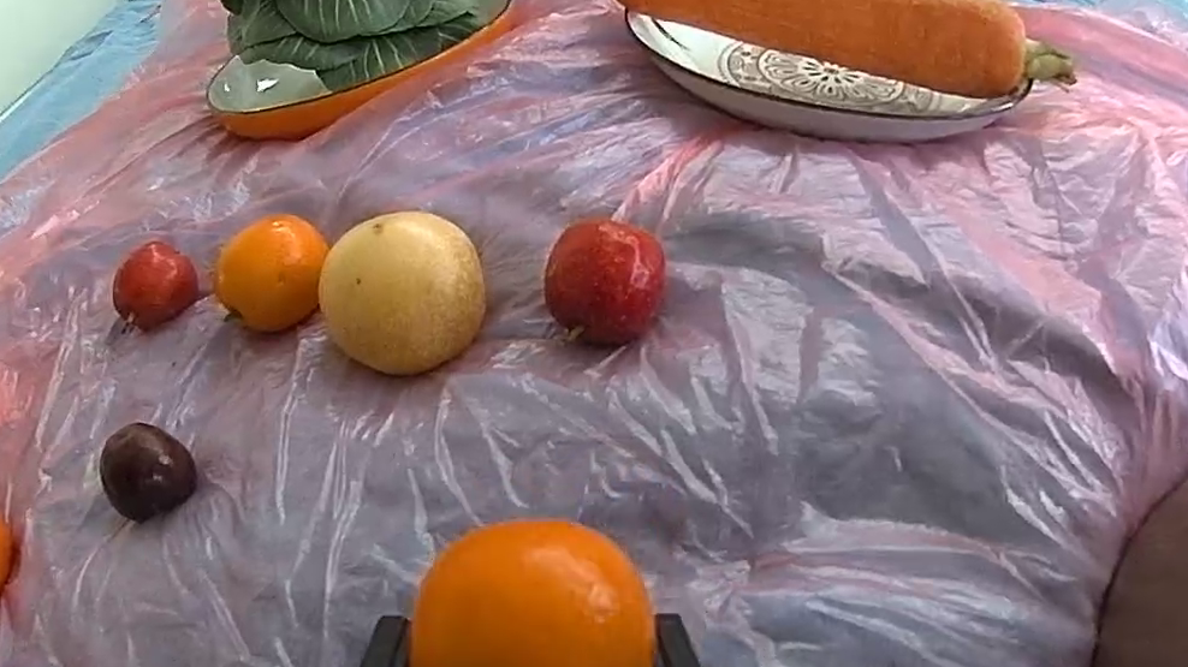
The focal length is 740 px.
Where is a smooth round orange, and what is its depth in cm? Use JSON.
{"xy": [532, 643], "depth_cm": 9.6}
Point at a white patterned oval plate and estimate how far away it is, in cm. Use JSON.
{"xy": [759, 73], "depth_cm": 28.0}
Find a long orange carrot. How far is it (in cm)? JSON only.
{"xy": [932, 35], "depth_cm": 23.0}
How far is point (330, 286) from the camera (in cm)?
21.2
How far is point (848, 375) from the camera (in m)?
0.172
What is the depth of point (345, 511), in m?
0.184
